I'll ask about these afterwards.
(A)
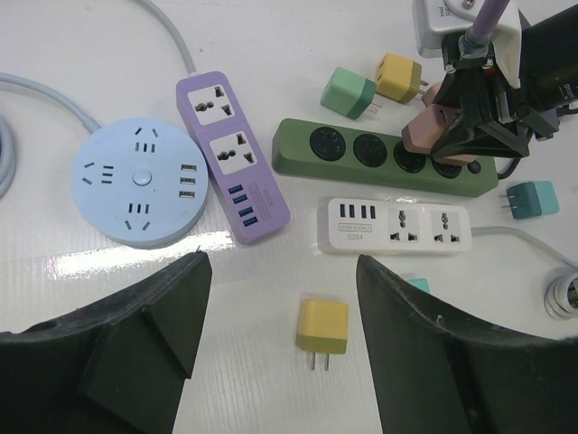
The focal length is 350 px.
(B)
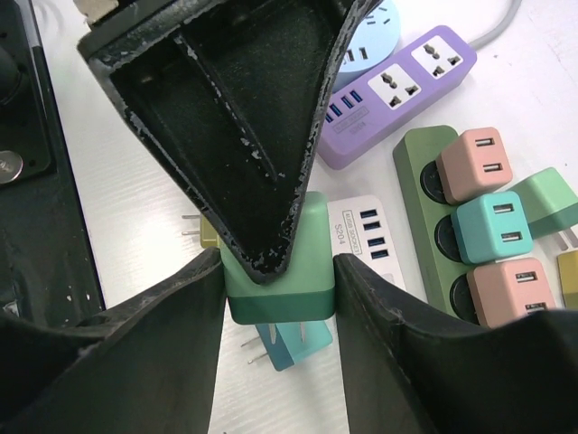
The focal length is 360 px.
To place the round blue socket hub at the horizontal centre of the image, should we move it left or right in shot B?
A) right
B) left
B
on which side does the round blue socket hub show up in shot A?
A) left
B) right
A
